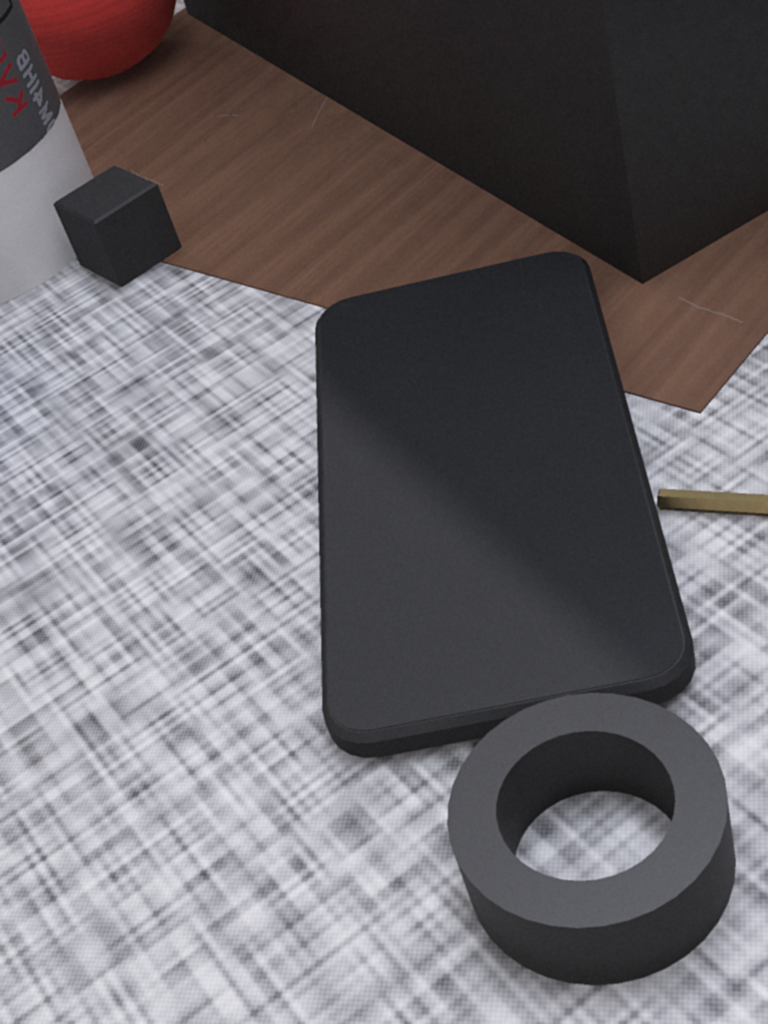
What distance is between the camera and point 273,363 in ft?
1.368

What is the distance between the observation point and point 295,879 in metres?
0.288

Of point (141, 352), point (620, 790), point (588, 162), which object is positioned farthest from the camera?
point (141, 352)

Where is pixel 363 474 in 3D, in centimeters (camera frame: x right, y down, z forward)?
(-0.5, -0.9, 35.8)

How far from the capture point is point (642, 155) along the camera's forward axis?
379mm

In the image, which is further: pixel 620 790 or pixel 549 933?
pixel 620 790

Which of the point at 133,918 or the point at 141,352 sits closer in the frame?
the point at 133,918

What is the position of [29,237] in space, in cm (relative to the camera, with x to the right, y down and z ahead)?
(-11.3, -8.8, 47.0)

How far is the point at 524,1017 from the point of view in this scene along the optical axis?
0.256 meters

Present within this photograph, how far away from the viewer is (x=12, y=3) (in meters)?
0.451

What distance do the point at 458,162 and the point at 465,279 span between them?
70 millimetres

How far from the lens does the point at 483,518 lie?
337 mm

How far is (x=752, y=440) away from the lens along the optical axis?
34.8 cm

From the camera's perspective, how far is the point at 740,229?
41.0 centimetres

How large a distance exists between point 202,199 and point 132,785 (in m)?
0.244

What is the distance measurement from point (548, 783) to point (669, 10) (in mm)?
195

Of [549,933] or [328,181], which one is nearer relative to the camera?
[549,933]

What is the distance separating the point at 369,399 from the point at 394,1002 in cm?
16.5

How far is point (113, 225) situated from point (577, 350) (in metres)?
0.162

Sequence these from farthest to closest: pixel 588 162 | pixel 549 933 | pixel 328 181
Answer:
pixel 328 181
pixel 588 162
pixel 549 933

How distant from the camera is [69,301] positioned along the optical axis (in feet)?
1.537

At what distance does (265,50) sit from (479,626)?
12.73 inches

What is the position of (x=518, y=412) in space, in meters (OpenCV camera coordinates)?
(0.033, -0.024, 0.361)
